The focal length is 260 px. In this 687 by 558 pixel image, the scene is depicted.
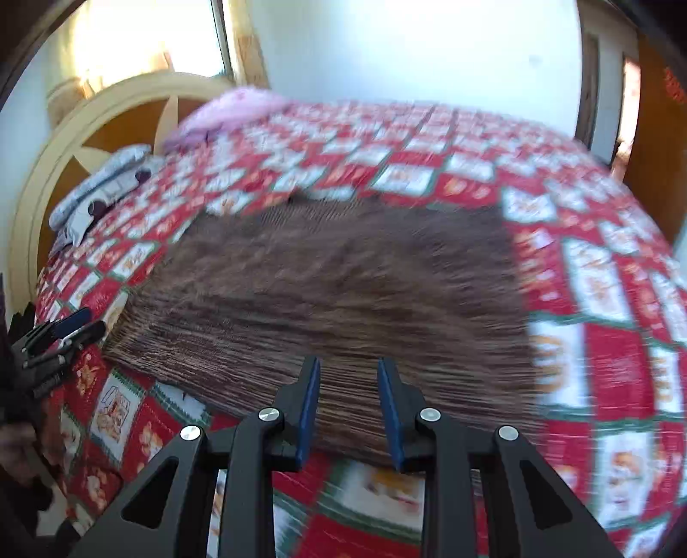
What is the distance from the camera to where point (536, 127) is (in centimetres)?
64.4

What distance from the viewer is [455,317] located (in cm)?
18.6

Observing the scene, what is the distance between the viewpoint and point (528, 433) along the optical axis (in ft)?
0.411

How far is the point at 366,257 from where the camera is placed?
239 millimetres

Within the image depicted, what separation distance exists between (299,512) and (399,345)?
0.133 metres

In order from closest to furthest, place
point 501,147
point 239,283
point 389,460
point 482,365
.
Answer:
point 389,460, point 482,365, point 239,283, point 501,147

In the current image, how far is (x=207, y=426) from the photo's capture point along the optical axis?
6.33 inches

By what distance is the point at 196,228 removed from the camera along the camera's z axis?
1.062ft

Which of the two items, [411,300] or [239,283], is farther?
[239,283]

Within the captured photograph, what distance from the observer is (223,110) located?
91.3cm

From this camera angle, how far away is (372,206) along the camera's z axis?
29.4 centimetres

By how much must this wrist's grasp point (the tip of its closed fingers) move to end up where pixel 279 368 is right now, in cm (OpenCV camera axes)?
(-4.9, 1.7, 5.1)

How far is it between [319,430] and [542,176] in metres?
0.542

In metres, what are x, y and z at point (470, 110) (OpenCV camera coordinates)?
(0.527, -0.783, 0.823)

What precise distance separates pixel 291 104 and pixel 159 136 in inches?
29.67

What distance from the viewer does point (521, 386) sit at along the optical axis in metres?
0.142

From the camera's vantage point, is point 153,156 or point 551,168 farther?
point 153,156

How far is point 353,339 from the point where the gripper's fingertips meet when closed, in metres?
0.059

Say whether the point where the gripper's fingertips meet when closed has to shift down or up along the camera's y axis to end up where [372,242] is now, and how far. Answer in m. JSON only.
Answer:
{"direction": "up", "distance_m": 0.087}

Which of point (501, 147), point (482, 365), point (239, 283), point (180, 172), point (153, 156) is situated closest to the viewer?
point (482, 365)

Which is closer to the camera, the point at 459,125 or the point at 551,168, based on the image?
the point at 551,168

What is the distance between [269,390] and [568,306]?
0.892 ft

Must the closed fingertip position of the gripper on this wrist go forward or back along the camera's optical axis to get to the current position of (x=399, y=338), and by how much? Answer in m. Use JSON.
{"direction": "forward", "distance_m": 0.054}

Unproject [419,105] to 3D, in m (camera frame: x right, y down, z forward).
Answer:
(0.308, -0.798, 0.868)

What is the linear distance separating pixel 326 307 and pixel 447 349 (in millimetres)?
98

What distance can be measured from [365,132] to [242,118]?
72.7 centimetres

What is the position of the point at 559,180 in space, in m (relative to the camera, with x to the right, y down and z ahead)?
(0.414, -0.223, 0.350)
